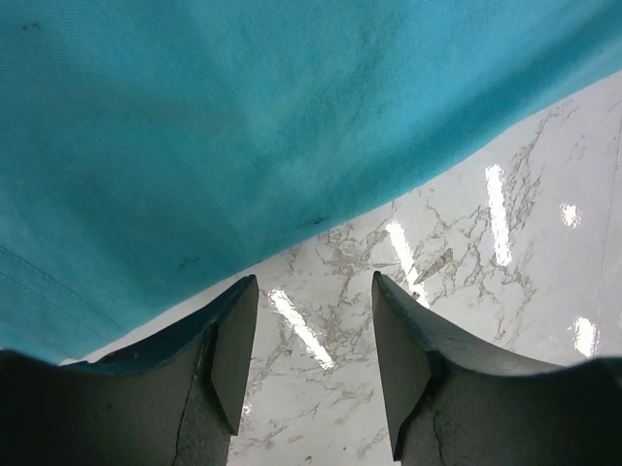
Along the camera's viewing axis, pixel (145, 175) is 12.1 cm out.
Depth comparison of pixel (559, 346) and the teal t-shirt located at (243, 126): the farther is pixel (559, 346).
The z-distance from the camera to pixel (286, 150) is 13.5 cm.
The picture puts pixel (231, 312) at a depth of 10.4 cm.
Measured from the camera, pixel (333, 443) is 27.0 cm away.
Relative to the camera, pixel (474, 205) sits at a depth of 18.4 cm.
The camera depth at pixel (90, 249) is 12.9 cm.
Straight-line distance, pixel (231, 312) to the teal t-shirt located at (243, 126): 6.0 cm.
